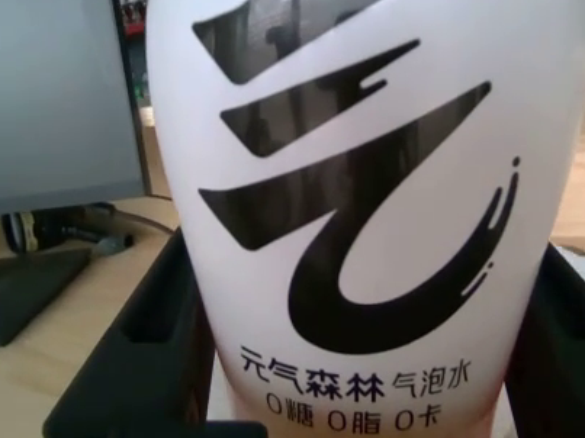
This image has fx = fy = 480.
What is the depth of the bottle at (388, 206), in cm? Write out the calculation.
True span ≈ 5.8 cm
Opposite edges: (177, 206), (558, 206)
Span in the image = 558 − 177 = 381 px
Depth = focal length × true span ÷ span in the image = 480 × 5.8 ÷ 381 = 7.3 cm
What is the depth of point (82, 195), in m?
0.44
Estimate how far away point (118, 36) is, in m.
0.42
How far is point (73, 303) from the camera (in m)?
0.47
